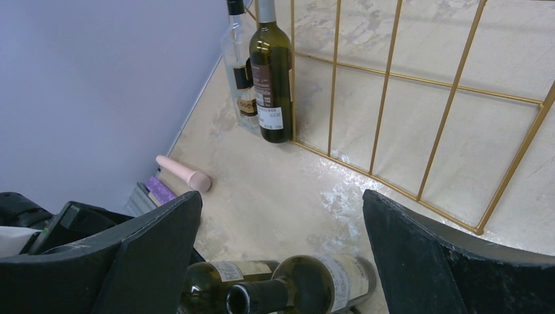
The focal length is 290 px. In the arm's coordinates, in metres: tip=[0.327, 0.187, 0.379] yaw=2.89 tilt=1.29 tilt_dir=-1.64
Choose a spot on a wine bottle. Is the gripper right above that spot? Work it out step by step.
Wine bottle: at (270, 44)
Going straight down, the gripper lands at: (408, 261)
Error right in the image ≈ -0.122 m
Error up in the image ≈ 0.330 m
Image right, in the arm's axes = (cos(yaw), sin(yaw)) = (cos(2.89), sin(2.89)) = (-0.969, 0.249)
Image up, in the arm's axes = (-sin(yaw), cos(yaw)) = (-0.249, -0.969)
Move = error right * image right + error up * image up = -0.122 * (-0.969, 0.249) + 0.330 * (-0.249, -0.969) = (0.036, -0.350) m
Goal = tip + move = (0.327, 0.187) + (0.036, -0.350) = (0.363, -0.163) m
Distance to move = sqrt(0.036^2 + (-0.350)^2) = 0.352 m
Lined up (within 0.02 m)? 0.352 >= 0.02, so no
